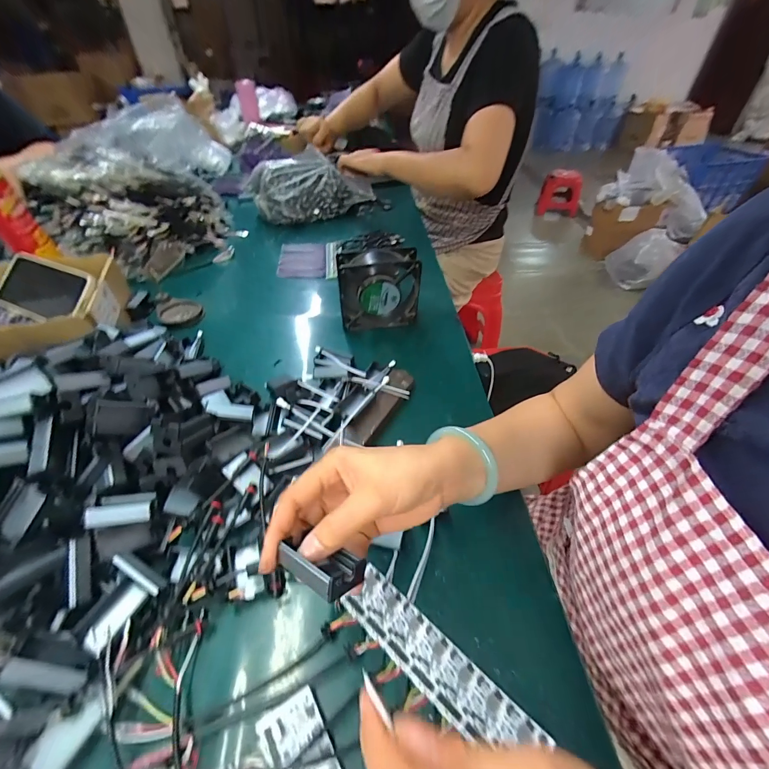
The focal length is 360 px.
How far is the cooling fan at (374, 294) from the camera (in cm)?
56.0
